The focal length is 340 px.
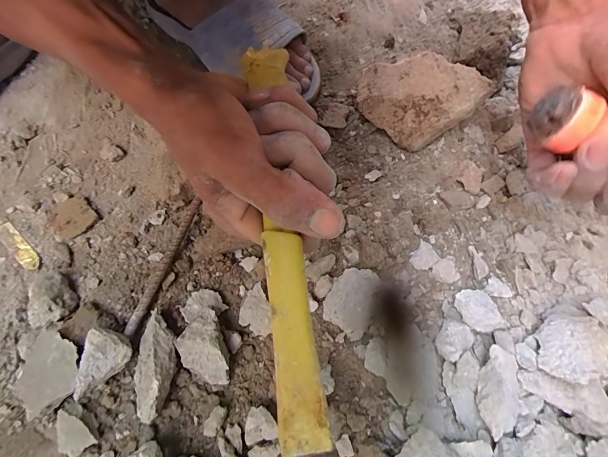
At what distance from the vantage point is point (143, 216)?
32.6 cm

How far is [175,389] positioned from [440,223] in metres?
0.27

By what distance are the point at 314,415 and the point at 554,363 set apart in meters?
0.23

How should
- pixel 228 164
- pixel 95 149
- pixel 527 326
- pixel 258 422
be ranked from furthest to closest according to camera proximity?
1. pixel 95 149
2. pixel 527 326
3. pixel 258 422
4. pixel 228 164

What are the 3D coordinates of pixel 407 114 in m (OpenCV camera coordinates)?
(0.101, -0.111, 0.332)

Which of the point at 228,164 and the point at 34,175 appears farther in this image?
the point at 34,175

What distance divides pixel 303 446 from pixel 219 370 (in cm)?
12.9

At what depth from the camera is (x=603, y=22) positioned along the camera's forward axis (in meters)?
0.18

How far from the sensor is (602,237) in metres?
0.32

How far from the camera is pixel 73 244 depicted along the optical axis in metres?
0.31

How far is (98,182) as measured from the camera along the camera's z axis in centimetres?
33.8

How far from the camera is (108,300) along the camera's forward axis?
283mm

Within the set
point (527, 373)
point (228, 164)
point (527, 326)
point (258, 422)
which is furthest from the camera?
point (527, 326)

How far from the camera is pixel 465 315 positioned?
282mm

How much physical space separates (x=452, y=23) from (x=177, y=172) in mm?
399

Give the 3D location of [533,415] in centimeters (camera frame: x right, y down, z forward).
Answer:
(17.3, 14.0, 25.6)

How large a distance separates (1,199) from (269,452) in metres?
0.33

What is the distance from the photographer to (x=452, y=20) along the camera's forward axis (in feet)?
1.47

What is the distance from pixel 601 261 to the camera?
1.081 ft

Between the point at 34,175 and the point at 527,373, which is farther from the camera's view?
the point at 34,175

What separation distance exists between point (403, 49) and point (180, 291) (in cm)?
38.1

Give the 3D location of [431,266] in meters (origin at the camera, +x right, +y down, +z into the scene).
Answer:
(0.111, 0.033, 0.297)
